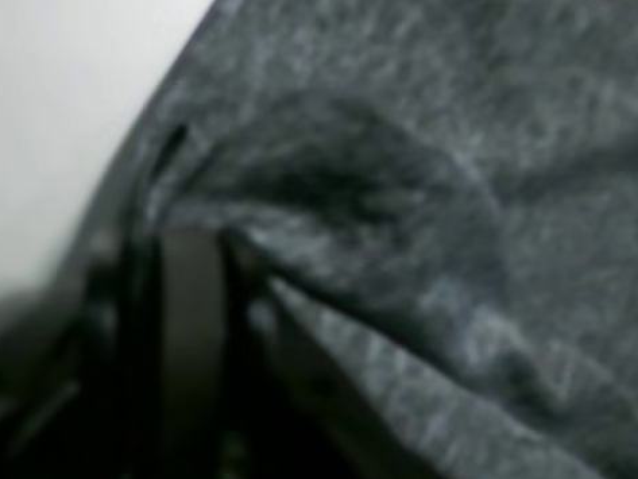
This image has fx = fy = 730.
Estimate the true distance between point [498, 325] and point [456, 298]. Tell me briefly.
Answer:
About 1.5 cm, straight-line.
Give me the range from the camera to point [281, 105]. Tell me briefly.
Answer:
About 13.8 cm.
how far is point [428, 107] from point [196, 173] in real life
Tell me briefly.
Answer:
Around 5.1 cm, point to point.
